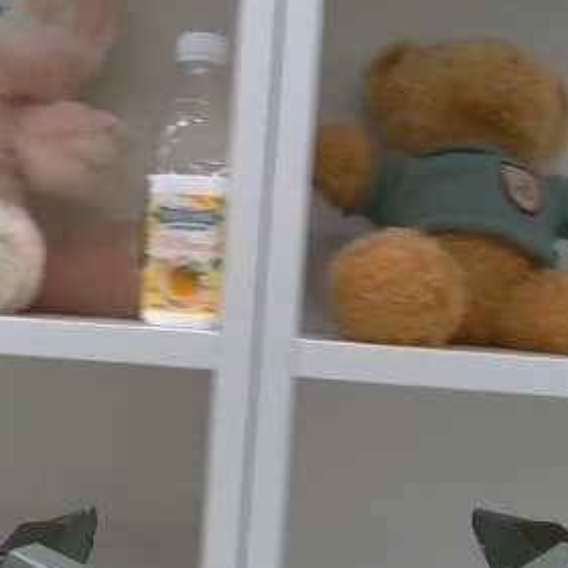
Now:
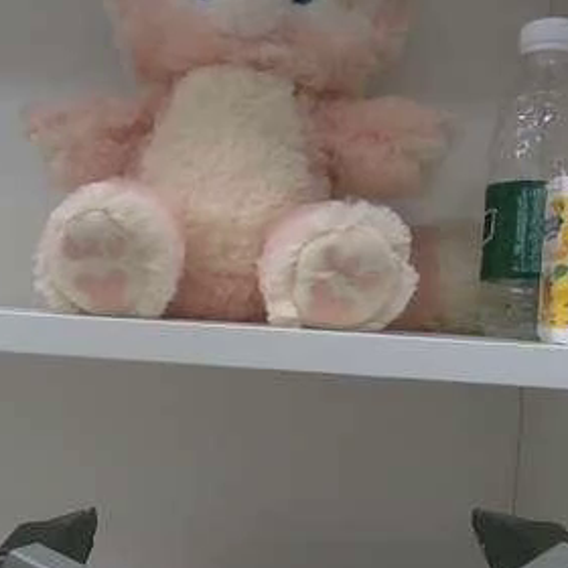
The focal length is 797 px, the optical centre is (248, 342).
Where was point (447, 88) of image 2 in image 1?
[169, 94]
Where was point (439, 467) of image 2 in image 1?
[166, 445]
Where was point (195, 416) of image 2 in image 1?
out of view
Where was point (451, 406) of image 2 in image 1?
[176, 389]
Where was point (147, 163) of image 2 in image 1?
out of view
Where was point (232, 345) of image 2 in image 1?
out of view
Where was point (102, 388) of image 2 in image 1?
out of view
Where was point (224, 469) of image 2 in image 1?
out of view
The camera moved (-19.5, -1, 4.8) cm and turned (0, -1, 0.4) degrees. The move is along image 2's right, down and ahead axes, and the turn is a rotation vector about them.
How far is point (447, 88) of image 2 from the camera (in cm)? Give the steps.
In image 1: (169, 94)
Lens distortion: small
Corrected for the turn = (169, 94) rotated by (0, 1, -0.4) degrees = (181, 95)
Parallax in x = 181 - 447 = -266 px
Pixels from centre = 181 - 248 = -67 px
Depth = (focal length * move right - pixels from centre * move ahead) / parallax = (797 * (-19.5) - (-67) * 4.8) / (-266) = (-15541.5 - (-321.6)) / (-266) = -15219.9 / (-266) = 57.2 cm
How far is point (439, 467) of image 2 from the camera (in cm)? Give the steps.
In image 1: (166, 445)
Lens distortion: small
Corrected for the turn = (166, 445) rotated by (0, 1, -0.4) degrees = (181, 445)
Parallax in x = 181 - 439 = -258 px
Pixels from centre = 181 - 248 = -67 px
Depth = (focal length * move right - pixels from centre * move ahead) / parallax = (797 * (-19.5) - (-67) * 4.8) / (-258) = (-15541.5 - (-321.6)) / (-258) = -15219.9 / (-258) = 59.0 cm
